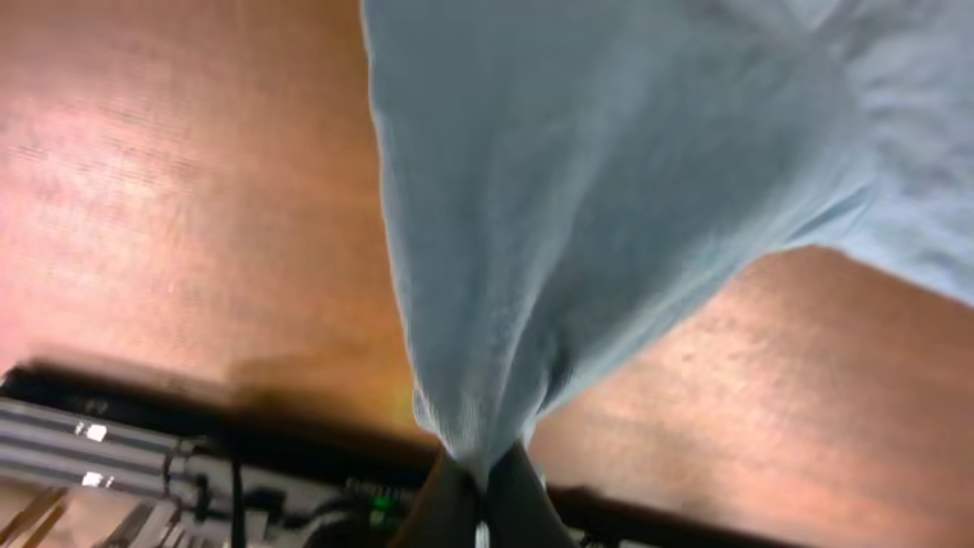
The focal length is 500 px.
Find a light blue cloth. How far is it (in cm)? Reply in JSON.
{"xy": [624, 145], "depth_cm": 18.8}
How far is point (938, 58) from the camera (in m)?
0.17
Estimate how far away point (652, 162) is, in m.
0.19
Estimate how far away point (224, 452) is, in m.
0.24
